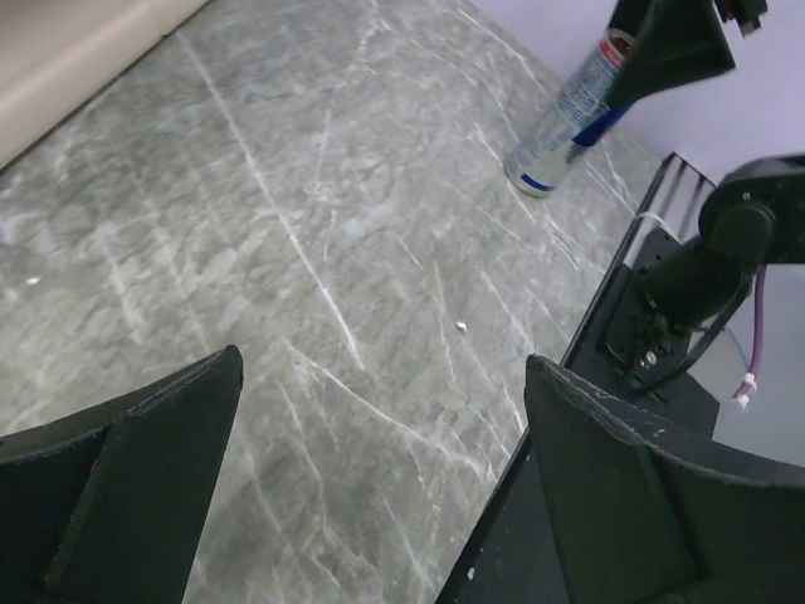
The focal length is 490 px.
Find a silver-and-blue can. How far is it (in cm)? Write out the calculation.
Location: (576, 118)
Opposite edges: (521, 189), (621, 66)
Apparent size = sqrt((621 - 521)**2 + (189 - 66)**2) = 159 px
True size ~ 12.6 cm
Depth = focal length * true size / apparent size = 490 * 12.6 / 159 = 38.8 cm
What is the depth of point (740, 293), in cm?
35.1
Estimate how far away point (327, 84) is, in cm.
41.2
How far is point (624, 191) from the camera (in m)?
0.526
